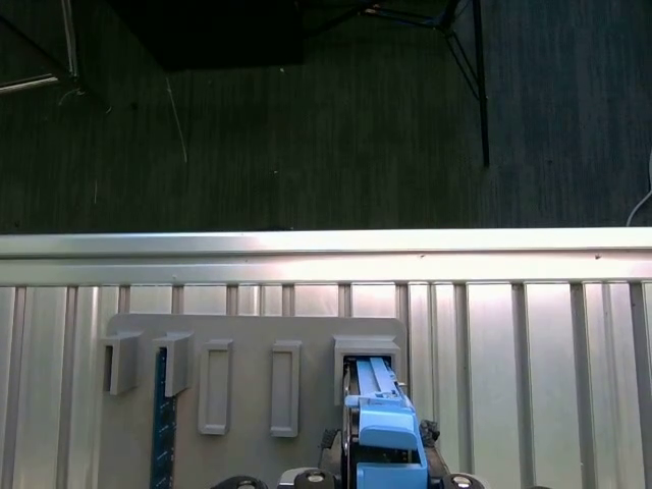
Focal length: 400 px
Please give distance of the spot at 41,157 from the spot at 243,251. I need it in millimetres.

1150 millimetres

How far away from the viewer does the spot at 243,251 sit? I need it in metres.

0.281 metres

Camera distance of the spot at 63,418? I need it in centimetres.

27.7 centimetres

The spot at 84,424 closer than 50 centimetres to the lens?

yes

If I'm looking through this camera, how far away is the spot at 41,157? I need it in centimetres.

112.0 centimetres

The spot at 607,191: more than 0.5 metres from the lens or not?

yes

